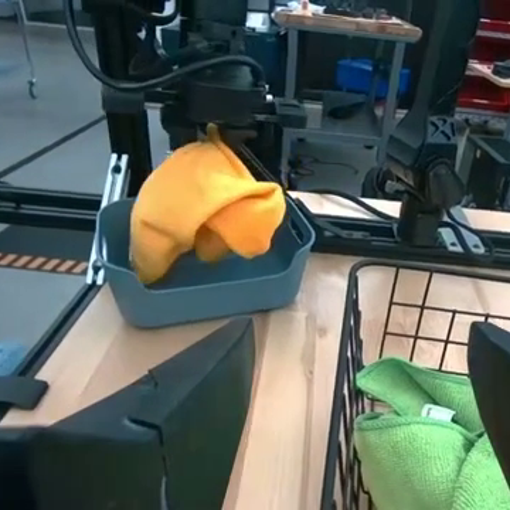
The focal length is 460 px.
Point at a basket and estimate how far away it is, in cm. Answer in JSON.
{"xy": [454, 298], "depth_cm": 52.1}
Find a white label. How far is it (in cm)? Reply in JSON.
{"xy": [431, 411], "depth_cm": 25.4}
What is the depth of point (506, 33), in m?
3.42
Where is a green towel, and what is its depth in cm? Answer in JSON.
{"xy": [431, 469], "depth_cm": 22.4}
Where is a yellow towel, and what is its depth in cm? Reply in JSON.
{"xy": [211, 211], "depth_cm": 38.8}
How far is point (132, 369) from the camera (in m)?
0.39
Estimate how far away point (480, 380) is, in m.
0.10
